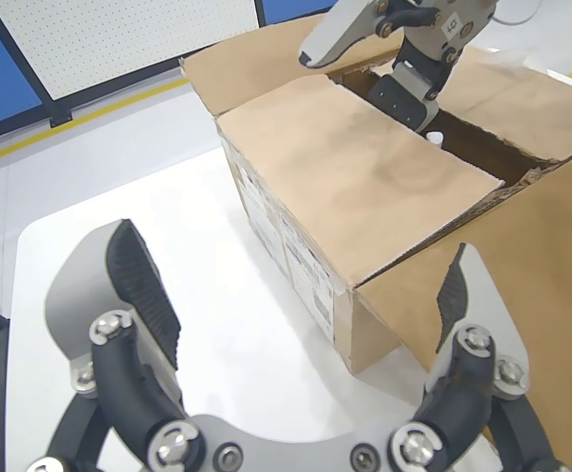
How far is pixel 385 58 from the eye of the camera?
370mm

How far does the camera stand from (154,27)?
2015 millimetres

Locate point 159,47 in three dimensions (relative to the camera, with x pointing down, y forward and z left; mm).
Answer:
(-1240, 2096, 836)

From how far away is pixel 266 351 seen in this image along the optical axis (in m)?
0.33

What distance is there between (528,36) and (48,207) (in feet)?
10.15

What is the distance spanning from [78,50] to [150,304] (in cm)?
244.8

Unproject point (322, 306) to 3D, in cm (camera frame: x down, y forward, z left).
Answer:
(5.7, 26.6, -3.0)

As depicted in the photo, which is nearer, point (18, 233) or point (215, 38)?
point (18, 233)

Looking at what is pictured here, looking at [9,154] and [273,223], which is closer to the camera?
[273,223]

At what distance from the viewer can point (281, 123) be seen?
295 mm

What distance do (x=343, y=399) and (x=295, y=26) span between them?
1.412ft

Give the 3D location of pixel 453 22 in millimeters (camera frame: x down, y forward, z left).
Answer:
(-133, 192, -105)

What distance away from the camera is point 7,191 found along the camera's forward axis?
1.64 m

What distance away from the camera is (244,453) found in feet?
0.19

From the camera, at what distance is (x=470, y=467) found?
0.805ft

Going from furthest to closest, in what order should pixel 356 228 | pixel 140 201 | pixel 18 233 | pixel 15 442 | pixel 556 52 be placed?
pixel 556 52 > pixel 18 233 > pixel 140 201 > pixel 15 442 > pixel 356 228

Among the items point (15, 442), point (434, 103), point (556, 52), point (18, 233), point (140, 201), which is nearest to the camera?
point (434, 103)

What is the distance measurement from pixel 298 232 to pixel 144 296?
14.2 centimetres

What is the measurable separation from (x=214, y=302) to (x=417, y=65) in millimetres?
307

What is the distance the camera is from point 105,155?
1717mm

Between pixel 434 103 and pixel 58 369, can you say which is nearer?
pixel 434 103

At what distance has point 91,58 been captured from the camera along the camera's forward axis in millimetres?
1959

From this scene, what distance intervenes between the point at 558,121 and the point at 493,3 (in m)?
0.12
